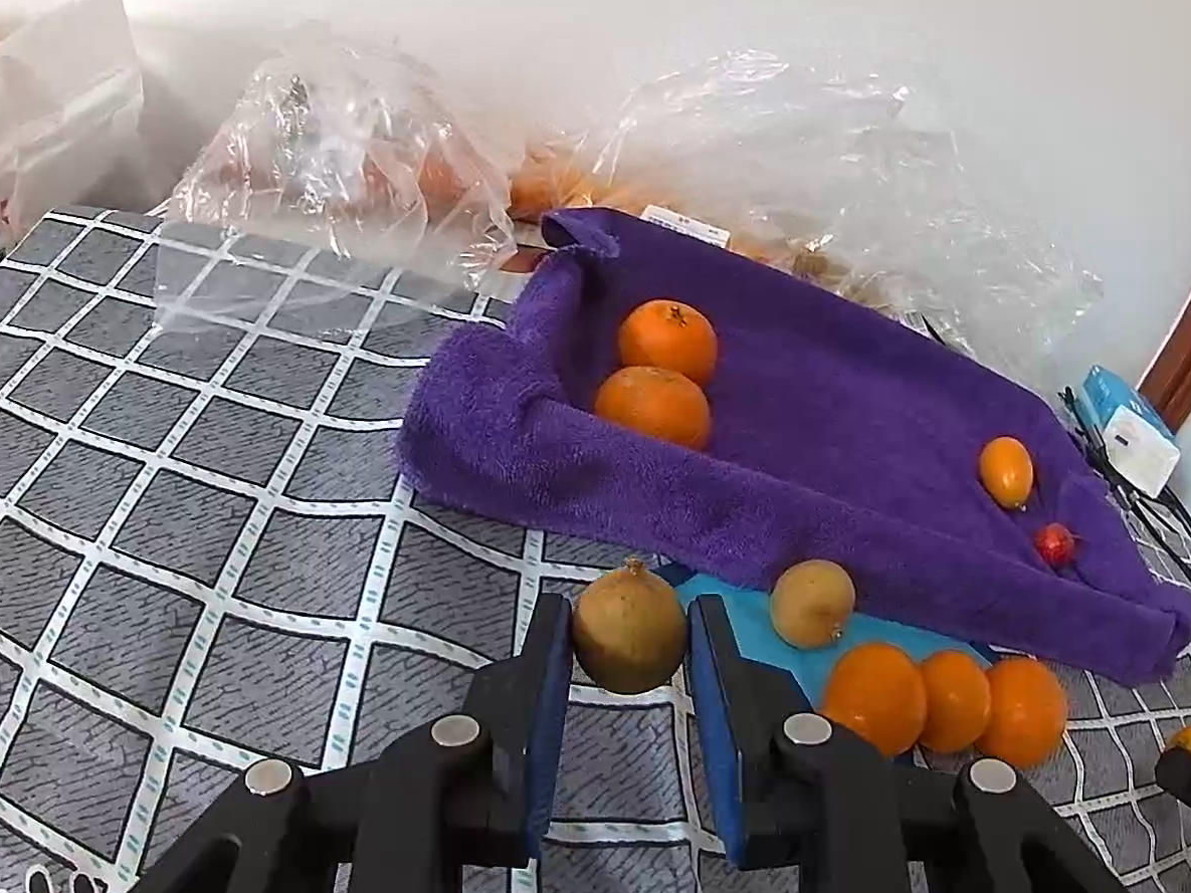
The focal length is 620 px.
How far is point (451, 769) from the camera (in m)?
0.070
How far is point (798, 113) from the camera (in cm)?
37.3
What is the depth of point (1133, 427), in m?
0.420
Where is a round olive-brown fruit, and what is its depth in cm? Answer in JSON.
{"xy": [630, 640], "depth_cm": 10.6}
